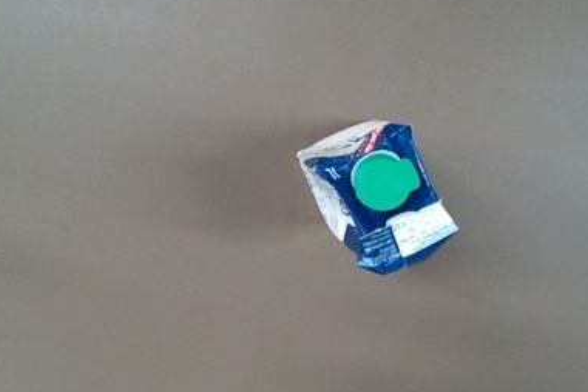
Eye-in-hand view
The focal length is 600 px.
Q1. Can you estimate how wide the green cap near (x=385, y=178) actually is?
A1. 3.6 centimeters.

